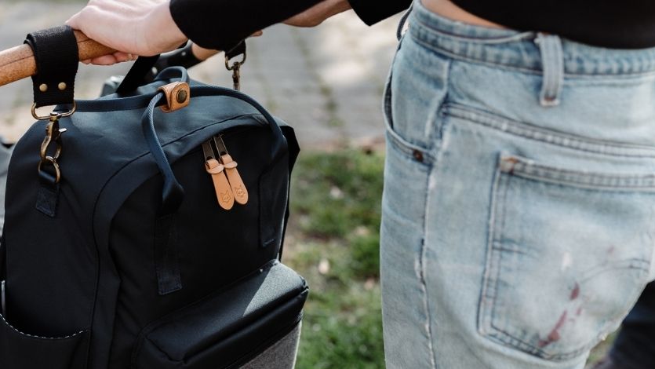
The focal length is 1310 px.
Taking 2000 millimetres as the threshold, is the surface at 543,326 beyond it from the camera? Yes or no?

No.

From where this photo was taken, how far away is the brass swivel clasp @ 52,139? [mm]

1225 millimetres.

Need depth of the black backpack @ 140,282 from the camera. [mm]

1241 millimetres.

